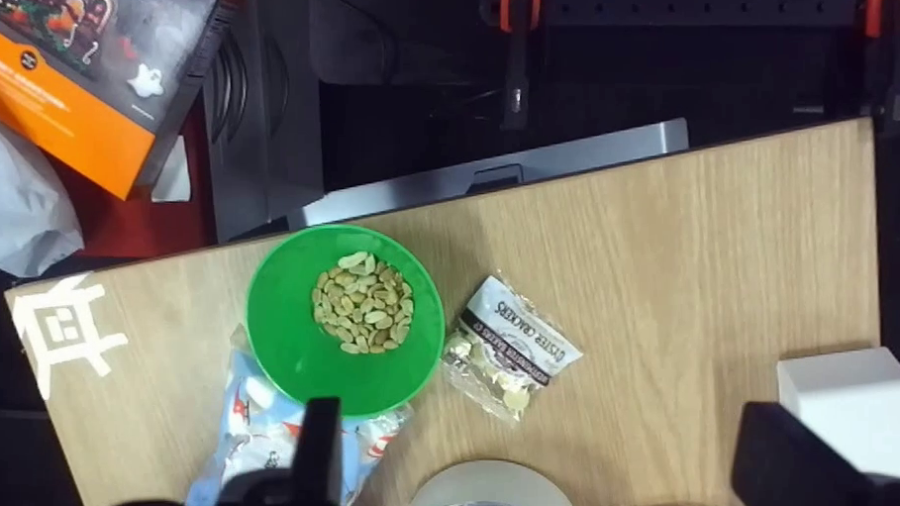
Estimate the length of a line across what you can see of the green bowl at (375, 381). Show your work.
Actual size ≈ 15.8 cm
Edge pixels: (250, 289), (441, 349)
Size in the image = √((441 - 250)² + (349 - 289)²) = 200 px
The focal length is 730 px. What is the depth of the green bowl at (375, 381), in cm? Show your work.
Distance from the camera = focal length × actual size / size in the image = 730 × 15.8 / 200 = 57.7 cm
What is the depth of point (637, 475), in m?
0.63
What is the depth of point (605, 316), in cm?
59.4
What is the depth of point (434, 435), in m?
0.65
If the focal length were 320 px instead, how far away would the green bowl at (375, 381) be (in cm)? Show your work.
Distance from the camera = focal length × actual size / size in the image = 320 × 15.8 / 200 = 25.3 cm
